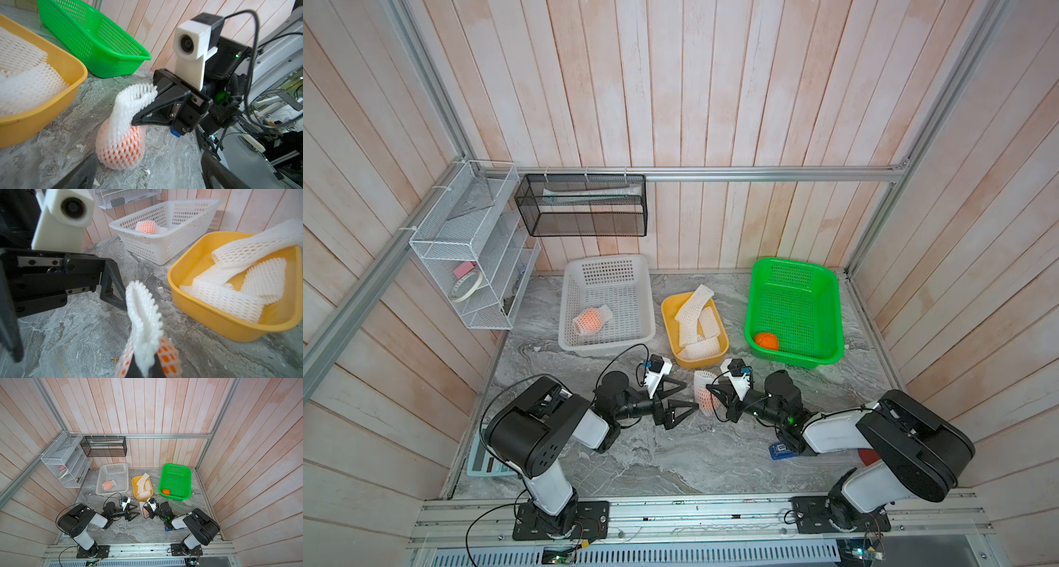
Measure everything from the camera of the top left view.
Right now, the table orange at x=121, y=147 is 4.4 cm from the gripper tips.
